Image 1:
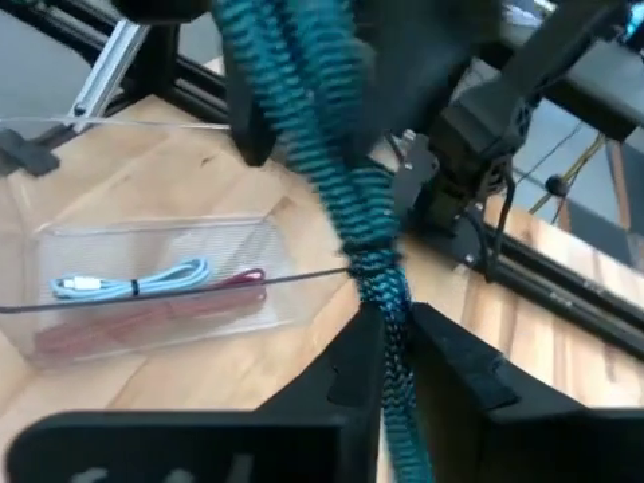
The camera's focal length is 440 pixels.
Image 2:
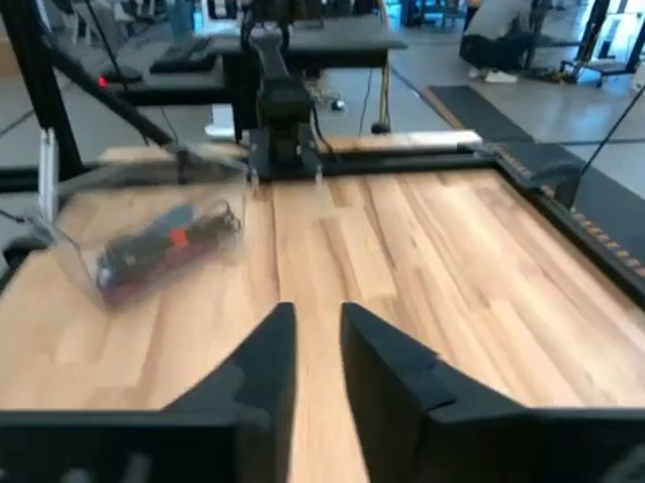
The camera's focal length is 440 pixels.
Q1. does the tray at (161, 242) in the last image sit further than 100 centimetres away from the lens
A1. no

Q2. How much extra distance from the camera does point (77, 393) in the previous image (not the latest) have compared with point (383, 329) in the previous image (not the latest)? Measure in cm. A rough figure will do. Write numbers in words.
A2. twenty-one centimetres

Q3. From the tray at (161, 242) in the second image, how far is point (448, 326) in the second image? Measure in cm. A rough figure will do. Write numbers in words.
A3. thirty-three centimetres

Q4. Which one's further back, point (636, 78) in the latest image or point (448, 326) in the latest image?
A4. point (636, 78) in the latest image

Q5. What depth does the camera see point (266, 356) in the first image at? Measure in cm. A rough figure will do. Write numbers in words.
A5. thirty-six centimetres

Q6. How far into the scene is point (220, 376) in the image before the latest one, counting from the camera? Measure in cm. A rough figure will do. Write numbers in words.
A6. thirty-four centimetres

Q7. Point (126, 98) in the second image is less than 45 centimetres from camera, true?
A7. no

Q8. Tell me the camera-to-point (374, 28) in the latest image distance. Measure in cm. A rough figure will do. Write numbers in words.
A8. one hundred fifteen centimetres

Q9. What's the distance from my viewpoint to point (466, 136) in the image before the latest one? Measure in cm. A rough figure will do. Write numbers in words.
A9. forty centimetres

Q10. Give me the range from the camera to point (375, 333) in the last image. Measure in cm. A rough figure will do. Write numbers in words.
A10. nine centimetres

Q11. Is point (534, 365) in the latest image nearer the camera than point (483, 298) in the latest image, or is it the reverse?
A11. point (534, 365) in the latest image

